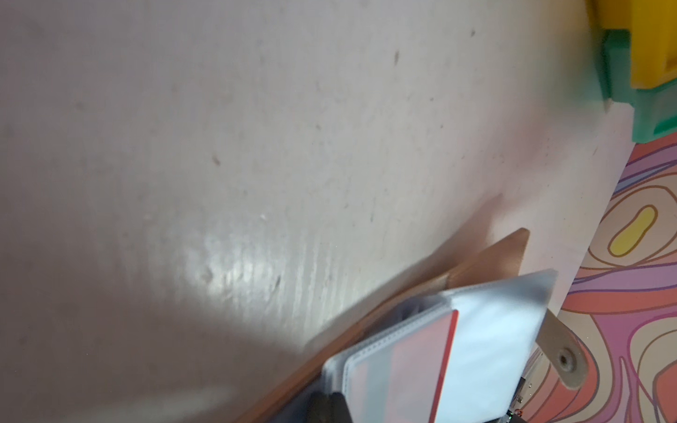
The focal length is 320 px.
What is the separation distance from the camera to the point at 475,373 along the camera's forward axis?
14.9cm

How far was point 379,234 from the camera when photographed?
3.73 inches

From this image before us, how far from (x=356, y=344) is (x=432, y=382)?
50 millimetres

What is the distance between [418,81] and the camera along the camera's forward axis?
0.084m

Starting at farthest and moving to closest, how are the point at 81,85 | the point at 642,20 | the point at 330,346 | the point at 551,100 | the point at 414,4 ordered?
the point at 551,100, the point at 642,20, the point at 330,346, the point at 414,4, the point at 81,85

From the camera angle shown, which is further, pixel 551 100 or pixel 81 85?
pixel 551 100

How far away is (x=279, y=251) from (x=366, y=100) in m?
0.037

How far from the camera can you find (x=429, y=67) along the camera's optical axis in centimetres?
8.6

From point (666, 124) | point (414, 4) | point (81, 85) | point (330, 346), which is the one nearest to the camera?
point (81, 85)

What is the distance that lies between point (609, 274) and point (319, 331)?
72.7cm

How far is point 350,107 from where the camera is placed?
7.1cm

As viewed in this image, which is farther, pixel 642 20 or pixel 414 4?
pixel 642 20

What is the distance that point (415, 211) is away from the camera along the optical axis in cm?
10.4

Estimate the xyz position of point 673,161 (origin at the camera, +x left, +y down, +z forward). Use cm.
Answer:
(-54.4, -7.4, 54.3)

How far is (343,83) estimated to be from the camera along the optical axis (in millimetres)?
67

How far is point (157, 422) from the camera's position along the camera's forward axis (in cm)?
6.1

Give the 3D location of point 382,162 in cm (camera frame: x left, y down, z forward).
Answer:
(-1.1, -1.2, 8.4)

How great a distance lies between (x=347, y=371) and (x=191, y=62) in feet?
0.267

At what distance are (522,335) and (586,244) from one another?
48.8cm

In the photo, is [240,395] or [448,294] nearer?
[240,395]

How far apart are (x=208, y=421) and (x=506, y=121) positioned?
5.63 inches

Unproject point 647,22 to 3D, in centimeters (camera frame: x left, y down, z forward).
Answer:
(-11.5, -6.5, 12.7)

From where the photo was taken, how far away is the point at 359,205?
0.083 meters
